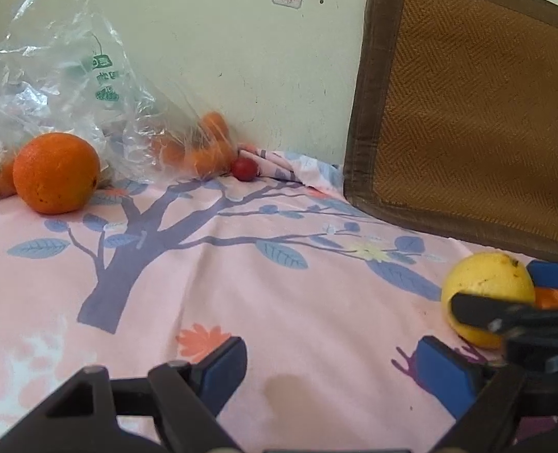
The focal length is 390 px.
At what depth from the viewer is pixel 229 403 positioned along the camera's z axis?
0.501ft

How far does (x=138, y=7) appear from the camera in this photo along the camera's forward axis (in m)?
0.41

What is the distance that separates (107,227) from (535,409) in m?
0.27

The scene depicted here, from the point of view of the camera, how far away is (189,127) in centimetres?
44.0

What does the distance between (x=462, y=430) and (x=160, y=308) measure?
17.3cm

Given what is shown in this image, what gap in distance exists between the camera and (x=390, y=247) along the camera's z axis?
329 mm

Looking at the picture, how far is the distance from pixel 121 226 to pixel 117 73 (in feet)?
0.56

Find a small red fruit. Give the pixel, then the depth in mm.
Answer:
[243,169], 429 mm

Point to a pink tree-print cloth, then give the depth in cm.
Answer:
(276,292), 23.3 cm

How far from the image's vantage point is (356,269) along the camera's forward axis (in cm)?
27.8

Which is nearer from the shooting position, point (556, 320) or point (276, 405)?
point (556, 320)

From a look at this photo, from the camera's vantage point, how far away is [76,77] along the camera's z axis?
33.5 cm

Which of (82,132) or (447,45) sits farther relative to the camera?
(447,45)

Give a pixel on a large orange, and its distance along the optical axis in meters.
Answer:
(55, 172), 0.251 meters

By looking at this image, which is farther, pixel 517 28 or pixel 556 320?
pixel 517 28

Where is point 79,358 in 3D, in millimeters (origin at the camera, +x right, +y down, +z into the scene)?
(-96, 59, 156)

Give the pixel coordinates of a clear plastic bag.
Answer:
(49,70)

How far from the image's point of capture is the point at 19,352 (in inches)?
5.83

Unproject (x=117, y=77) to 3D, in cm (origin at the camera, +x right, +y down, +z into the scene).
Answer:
(-16.3, -14.7, 33.8)

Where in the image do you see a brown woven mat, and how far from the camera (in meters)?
(482, 106), 0.414 meters

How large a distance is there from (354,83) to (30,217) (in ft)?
1.22

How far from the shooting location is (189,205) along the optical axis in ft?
1.06
